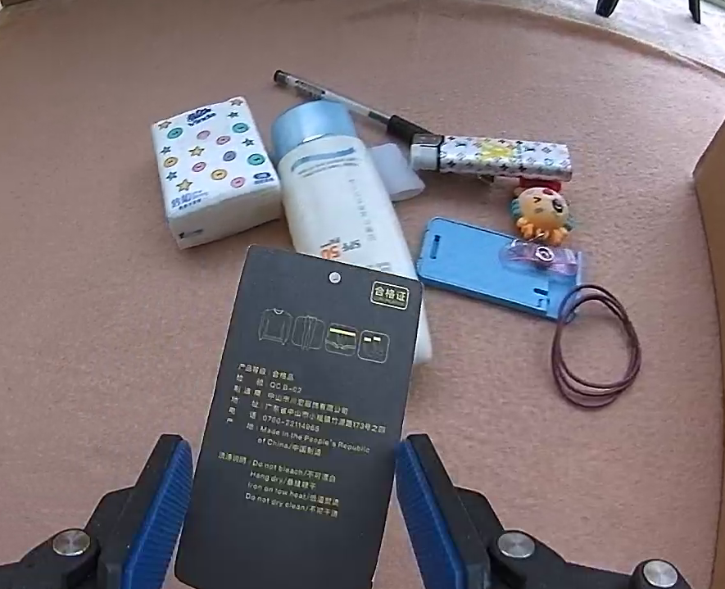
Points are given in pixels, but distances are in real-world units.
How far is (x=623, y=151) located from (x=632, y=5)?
0.783 feet

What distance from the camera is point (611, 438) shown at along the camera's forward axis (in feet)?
0.64

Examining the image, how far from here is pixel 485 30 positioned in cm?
32.5

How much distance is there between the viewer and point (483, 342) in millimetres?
215

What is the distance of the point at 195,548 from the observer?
102 mm

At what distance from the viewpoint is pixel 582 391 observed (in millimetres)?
200

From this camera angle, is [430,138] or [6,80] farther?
[6,80]

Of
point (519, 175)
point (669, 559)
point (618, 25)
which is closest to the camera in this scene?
point (669, 559)

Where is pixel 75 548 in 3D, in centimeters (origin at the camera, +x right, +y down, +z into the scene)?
(-4.5, 4.1, 6.5)

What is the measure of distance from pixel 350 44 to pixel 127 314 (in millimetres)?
228

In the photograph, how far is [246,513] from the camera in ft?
0.35

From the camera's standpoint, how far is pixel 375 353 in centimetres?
12.6

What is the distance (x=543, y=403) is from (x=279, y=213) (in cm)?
14.8

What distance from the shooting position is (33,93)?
306mm

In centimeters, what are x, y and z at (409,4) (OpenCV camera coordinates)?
(4.2, -21.9, 33.8)

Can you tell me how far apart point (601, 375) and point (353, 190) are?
138mm

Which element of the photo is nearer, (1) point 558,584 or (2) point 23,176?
(1) point 558,584

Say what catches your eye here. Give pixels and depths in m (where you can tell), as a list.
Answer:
- pen (338, 99)
- tissue pack (211, 170): 0.222 m
- blue card holder (487, 265): 0.228 m
- white sunscreen tube (338, 206): 0.214 m
- patterned stick (493, 155): 0.236 m
- small orange toy (541, 213): 0.227 m
